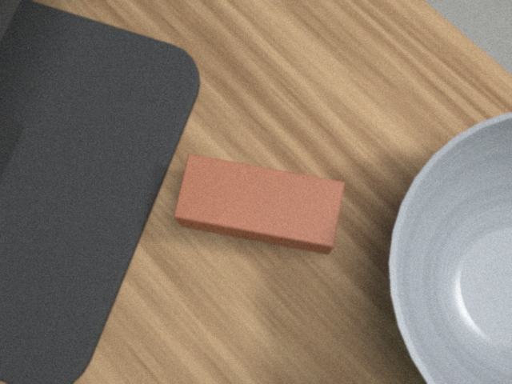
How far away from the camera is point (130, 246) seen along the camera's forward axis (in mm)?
324

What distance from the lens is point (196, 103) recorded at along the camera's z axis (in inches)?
13.99

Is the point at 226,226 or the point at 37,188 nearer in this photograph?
the point at 226,226

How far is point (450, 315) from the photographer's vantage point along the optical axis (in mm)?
314

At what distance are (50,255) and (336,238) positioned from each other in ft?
0.54

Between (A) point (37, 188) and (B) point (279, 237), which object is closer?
(B) point (279, 237)

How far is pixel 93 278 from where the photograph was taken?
0.32m

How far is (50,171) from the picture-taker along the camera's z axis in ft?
1.10

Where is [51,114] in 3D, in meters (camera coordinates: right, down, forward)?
(-0.125, -0.047, 0.345)

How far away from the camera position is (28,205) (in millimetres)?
331

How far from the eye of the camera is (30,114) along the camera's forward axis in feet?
1.13

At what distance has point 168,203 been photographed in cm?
34.0

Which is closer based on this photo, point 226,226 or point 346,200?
point 226,226

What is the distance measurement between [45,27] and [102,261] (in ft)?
0.51

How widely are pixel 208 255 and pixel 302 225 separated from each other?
63mm

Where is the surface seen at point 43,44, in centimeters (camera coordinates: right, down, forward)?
(-13.4, -9.3, 35.7)

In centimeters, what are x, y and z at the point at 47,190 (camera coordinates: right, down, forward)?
(-12.3, -0.1, 33.3)

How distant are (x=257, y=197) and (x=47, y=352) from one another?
0.14m

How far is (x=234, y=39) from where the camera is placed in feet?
1.20

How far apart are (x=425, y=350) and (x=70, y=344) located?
190 millimetres

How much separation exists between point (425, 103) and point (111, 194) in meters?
0.20
